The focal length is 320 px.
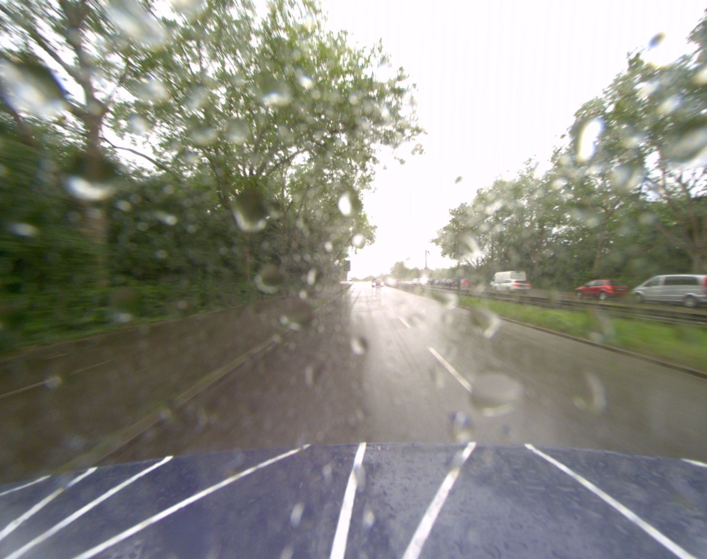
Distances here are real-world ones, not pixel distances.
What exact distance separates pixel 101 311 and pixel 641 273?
40987 millimetres

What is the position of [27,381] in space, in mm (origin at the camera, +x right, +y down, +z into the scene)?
(-4959, 1555, 5096)

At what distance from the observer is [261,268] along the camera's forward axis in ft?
72.0

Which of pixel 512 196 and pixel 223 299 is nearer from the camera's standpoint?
pixel 223 299

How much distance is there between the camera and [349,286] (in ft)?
180

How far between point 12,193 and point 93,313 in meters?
3.06

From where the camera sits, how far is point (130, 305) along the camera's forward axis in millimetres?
9186

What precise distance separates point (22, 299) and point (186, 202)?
219 inches

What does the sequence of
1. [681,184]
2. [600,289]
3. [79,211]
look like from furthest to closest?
[681,184] → [600,289] → [79,211]

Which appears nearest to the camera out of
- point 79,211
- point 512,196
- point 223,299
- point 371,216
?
point 79,211

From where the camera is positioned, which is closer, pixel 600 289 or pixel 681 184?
pixel 600 289

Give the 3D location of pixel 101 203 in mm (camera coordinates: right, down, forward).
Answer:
(-7146, -2161, 9438)

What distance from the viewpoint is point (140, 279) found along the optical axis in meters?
11.6

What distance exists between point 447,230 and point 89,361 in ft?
221

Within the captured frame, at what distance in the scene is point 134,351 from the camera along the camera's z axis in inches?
277

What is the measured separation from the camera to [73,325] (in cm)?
752

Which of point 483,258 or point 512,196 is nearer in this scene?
point 512,196

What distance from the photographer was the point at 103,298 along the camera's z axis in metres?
8.43

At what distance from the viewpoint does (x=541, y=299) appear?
67.3 feet

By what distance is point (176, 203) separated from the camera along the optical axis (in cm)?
1171

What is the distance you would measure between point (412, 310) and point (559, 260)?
32.2 metres

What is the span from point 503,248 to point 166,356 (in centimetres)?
5672

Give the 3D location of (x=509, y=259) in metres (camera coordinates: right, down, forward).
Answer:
(22.30, -2.85, 45.28)
